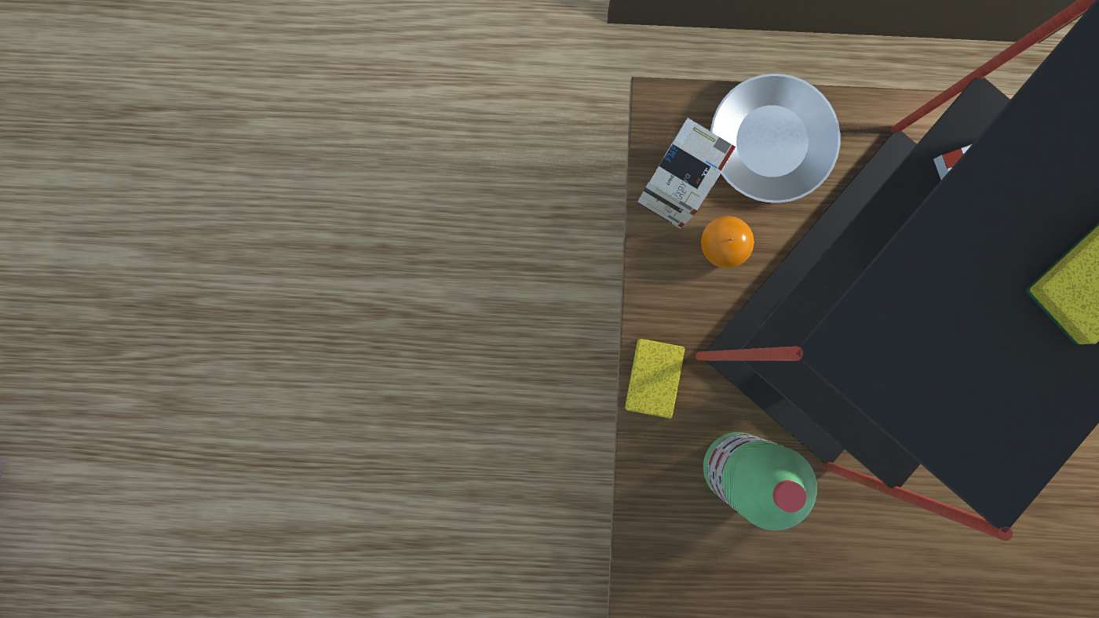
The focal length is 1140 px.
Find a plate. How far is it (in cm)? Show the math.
Position in the image: (777, 137)
Opposite edges: (761, 75), (792, 200)
Span in the image = √((792 − 761)² + (200 − 75)²) = 129 px
Actual span ≈ 16.1 cm
Distance from the camera = focal length × actual span / span in the image = 1140 × 16.1 / 129 = 142.3 cm
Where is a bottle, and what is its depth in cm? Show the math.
Position in the image: (761, 480)
Opposite edges: (742, 514), (777, 444)
Span in the image = √((777 − 742)² + (514 − 444)²) = 78 px
Actual span ≈ 8.2 cm
Distance from the camera = focal length × actual span / span in the image = 1140 × 8.2 / 78 = 119.8 cm
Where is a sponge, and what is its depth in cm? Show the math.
Position in the image: (655, 378)
Opposite edges: (648, 413), (661, 343)
Span in the image = √((661 − 648)² + (413 − 343)²) = 71 px
Actual span ≈ 8.8 cm
Distance from the camera = focal length × actual span / span in the image = 1140 × 8.8 / 71 = 141.3 cm
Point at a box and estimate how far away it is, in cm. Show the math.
Position in the image: (686, 173)
Opposite edges: (662, 160), (711, 189)
Span in the image = √((711 − 662)² + (189 − 160)²) = 57 px
Actual span ≈ 6.3 cm
Distance from the camera = focal length × actual span / span in the image = 1140 × 6.3 / 57 = 126.0 cm
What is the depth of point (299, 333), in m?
2.08
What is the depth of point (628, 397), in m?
1.40
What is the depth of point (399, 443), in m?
2.07
